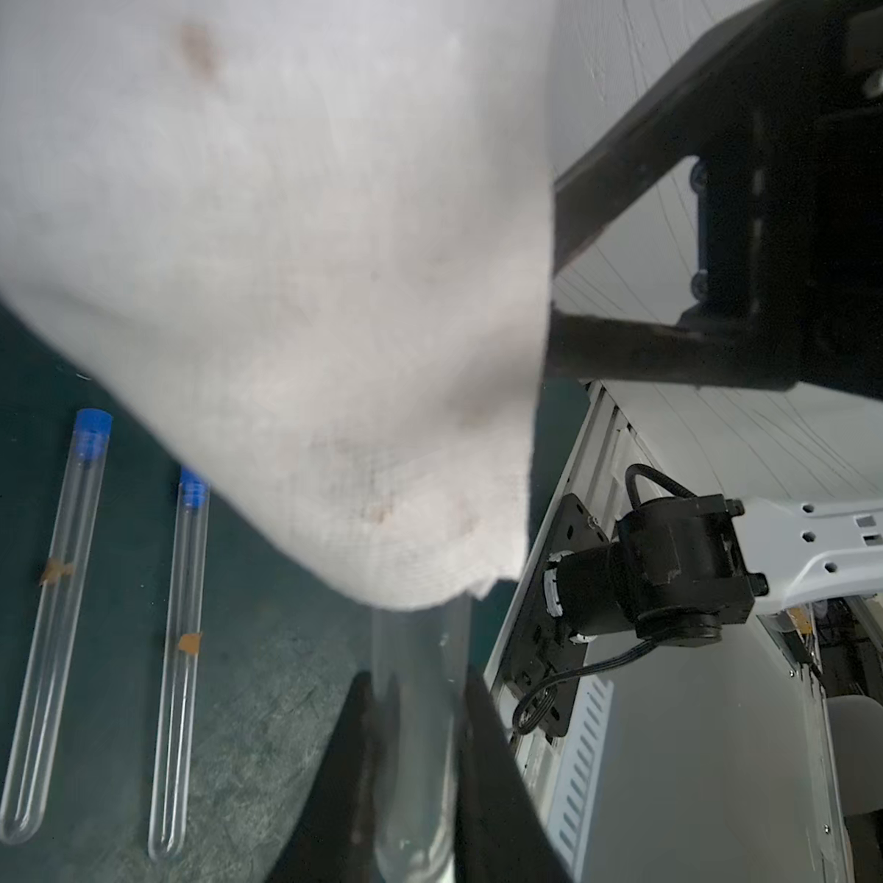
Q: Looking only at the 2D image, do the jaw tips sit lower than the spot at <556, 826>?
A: No
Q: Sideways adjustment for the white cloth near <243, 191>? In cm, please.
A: 1.3 cm left
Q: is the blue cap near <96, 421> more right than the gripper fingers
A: No
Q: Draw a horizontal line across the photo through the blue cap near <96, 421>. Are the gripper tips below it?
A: Yes
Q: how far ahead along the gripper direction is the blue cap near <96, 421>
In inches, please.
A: 6.0 in
